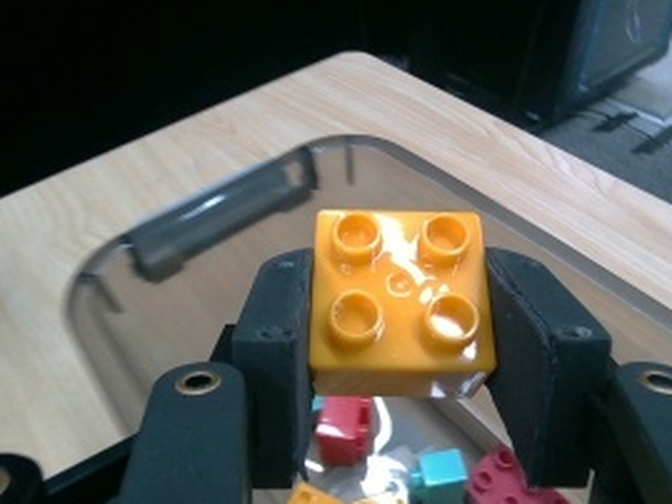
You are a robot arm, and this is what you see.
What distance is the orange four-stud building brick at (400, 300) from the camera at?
9.6 centimeters
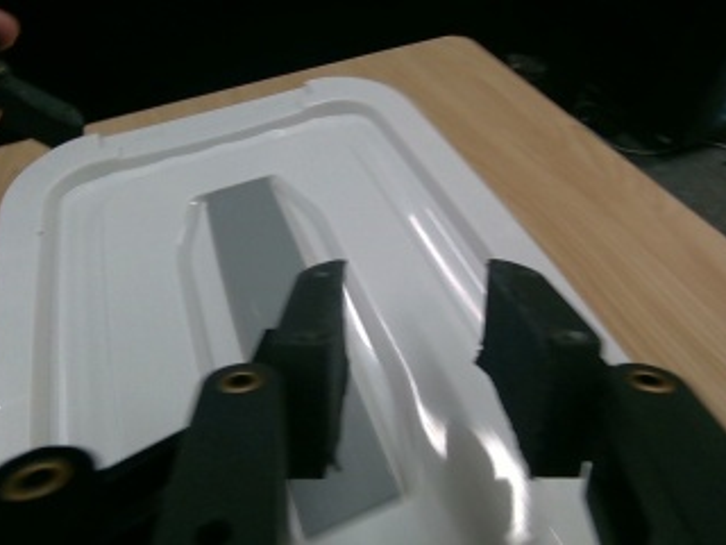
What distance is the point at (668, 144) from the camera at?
131.3 centimeters
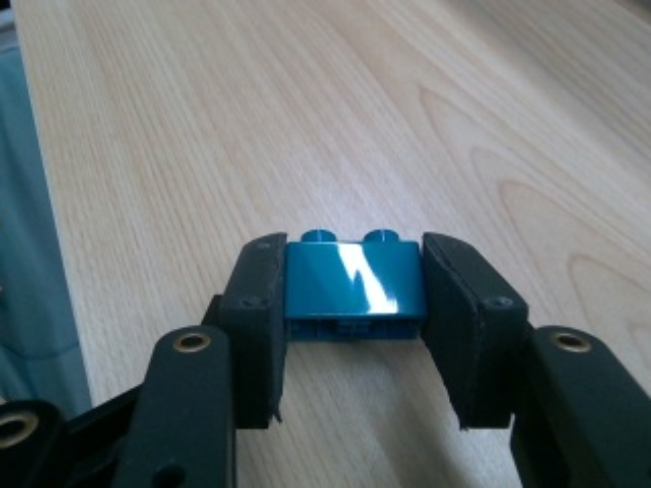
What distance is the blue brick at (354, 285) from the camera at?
8.8 centimeters
